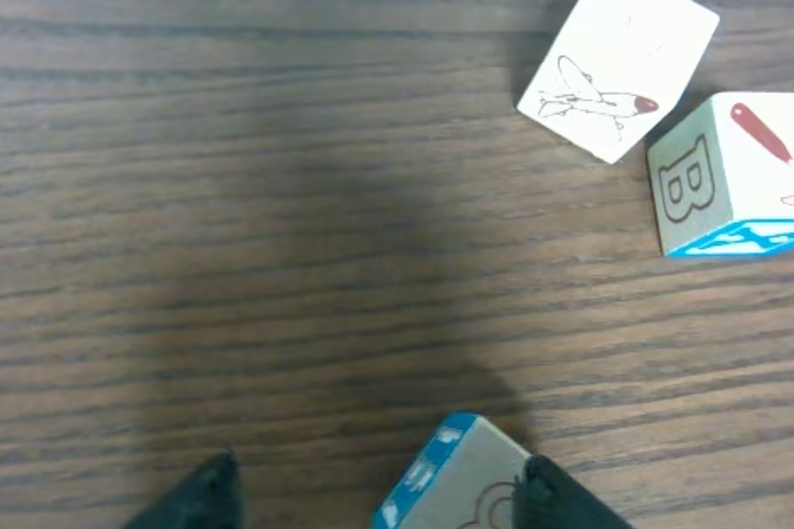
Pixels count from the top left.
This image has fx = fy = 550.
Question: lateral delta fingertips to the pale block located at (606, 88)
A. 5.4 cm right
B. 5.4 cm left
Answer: A

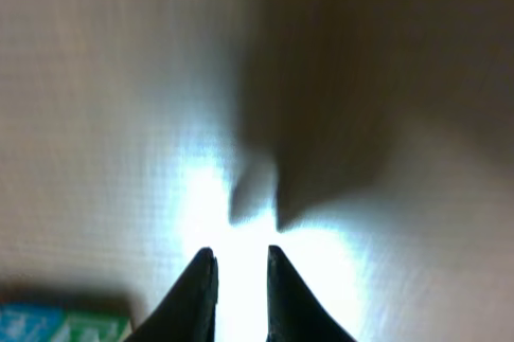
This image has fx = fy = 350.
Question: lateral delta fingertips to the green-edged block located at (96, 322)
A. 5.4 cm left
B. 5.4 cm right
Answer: A

